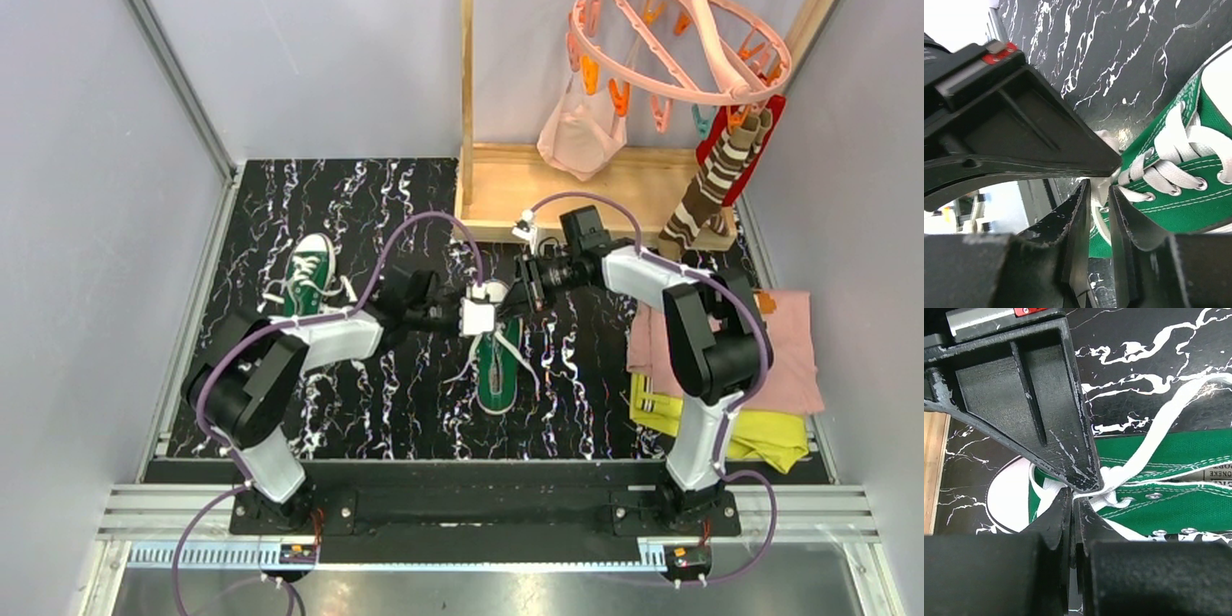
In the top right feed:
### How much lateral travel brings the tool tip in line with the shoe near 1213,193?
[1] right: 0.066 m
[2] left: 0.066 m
[1]

